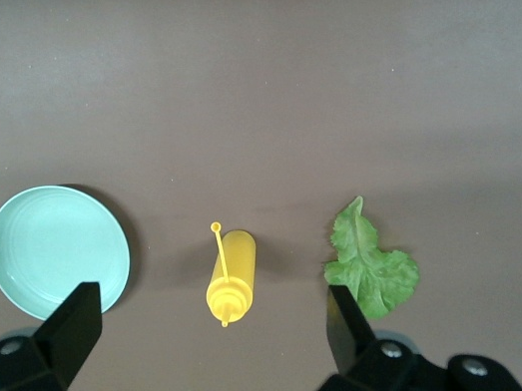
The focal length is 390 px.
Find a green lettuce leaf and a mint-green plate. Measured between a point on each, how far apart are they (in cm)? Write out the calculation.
Green lettuce leaf: pixel (381, 278), depth ~ 51.5 cm
Mint-green plate: pixel (55, 240), depth ~ 53.8 cm
Gap in the image plane ~ 45.1 cm
Depth gap = 53.8 - 51.5 = 2.3 cm
Distance = sqrt(gap in the image plane**2 + depth gap**2) = sqrt(45.1**2 + 2.3**2) = 45.2 cm
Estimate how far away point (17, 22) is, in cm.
49.8
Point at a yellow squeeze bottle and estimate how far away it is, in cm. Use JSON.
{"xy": [231, 290], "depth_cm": 38.4}
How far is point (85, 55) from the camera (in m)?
0.499
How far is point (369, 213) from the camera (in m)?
0.512
